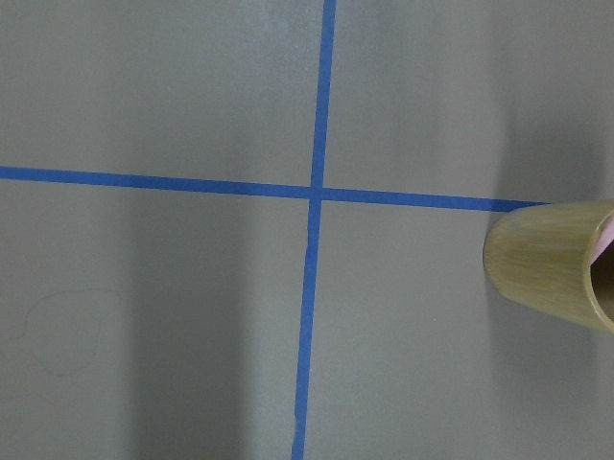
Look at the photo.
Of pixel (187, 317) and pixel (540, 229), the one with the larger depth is pixel (187, 317).
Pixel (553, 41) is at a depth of 0.36m.
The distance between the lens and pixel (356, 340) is 0.36m.
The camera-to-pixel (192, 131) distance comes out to 0.36m.
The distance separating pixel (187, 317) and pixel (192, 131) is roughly 0.15m.
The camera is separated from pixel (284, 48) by 0.36m.
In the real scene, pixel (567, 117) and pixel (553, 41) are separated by 0.06m, point to point.
